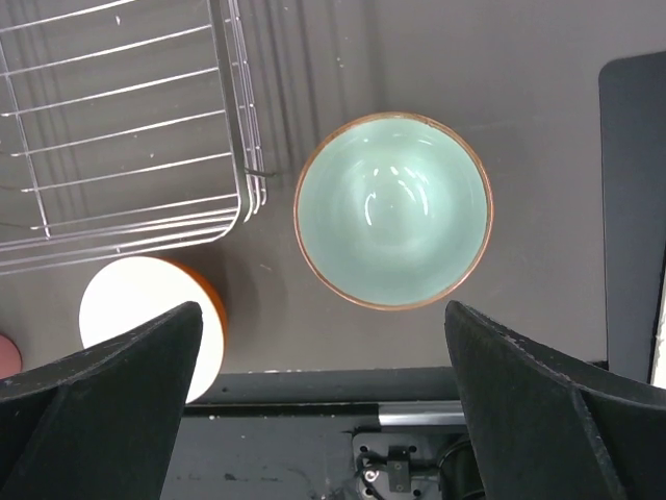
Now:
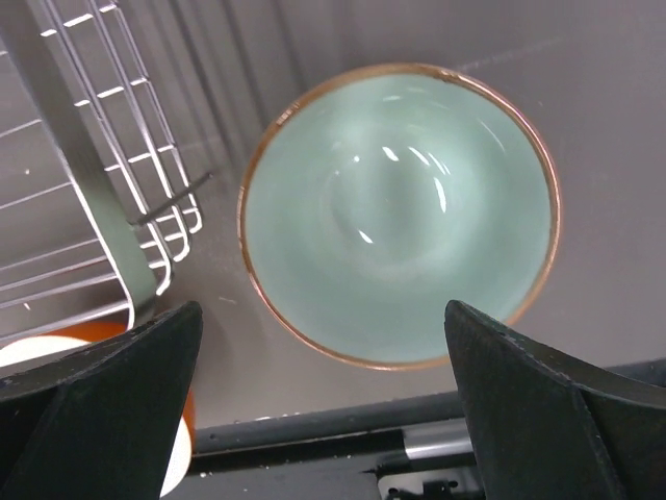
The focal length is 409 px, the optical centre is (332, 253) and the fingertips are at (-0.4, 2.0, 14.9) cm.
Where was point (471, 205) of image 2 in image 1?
[440, 212]
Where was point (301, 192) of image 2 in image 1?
[334, 187]
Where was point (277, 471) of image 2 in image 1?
[272, 422]
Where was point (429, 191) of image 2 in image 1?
[415, 200]
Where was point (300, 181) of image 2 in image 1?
[334, 180]
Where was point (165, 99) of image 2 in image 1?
[260, 120]
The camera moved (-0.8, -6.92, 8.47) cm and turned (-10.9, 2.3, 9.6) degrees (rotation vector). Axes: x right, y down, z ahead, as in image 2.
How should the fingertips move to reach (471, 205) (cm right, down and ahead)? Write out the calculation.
In image 1: (440, 212)
Lens distortion: small
With the camera's turn undone = (440, 212) rotated by (10.9, -2.3, -9.6) degrees = (412, 115)
Shift in y = 115 - 205 = -90 px
Pixels from centre = 115 - 253 = -138 px
Depth = (focal length * move down - pixels from centre * move ahead) / shift = (409 * (-6.92) - (-138) * 8.47) / (-90) = (-2830.28 - (-1168.86)) / (-90) = -1661.42 / (-90) = 18.5 cm
Right of the camera = (x - centre x) * depth / focal length = (471 - 332) * 18.5 / 409 = 6.3 cm
Down from the camera = (y - centre y) * depth / focal length = (205 - 253) * 18.5 / 409 = -2.2 cm
Offset = (right, down, depth) - fingertips = (6.3, -2.2, 18.5) - (-0.4, 2.0, 14.9) = (6.7, -4.2, 3.6) cm
Would closing now pinch that exact spot? no
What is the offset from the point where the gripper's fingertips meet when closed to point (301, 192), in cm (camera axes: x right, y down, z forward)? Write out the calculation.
In image 1: (334, 187)
Lens distortion: small
With the camera's turn undone = (334, 187) rotated by (10.9, -2.3, -9.6) degrees = (299, 106)
Shift in y = 106 - 192 = -86 px
Pixels from centre = 106 - 253 = -147 px
Depth = (focal length * move down - pixels from centre * move ahead) / shift = (409 * (-6.92) - (-147) * 8.47) / (-86) = (-2830.28 - (-1245.09)) / (-86) = -1585.19 / (-86) = 18.4 cm
Right of the camera = (x - centre x) * depth / focal length = (301 - 332) * 18.4 / 409 = -1.4 cm
Down from the camera = (y - centre y) * depth / focal length = (192 - 253) * 18.4 / 409 = -2.7 cm
Offset = (right, down, depth) - fingertips = (-1.4, -2.7, 18.4) - (-0.4, 2.0, 14.9) = (-1.0, -4.7, 3.5) cm
Would closing now pinch that exact spot? no
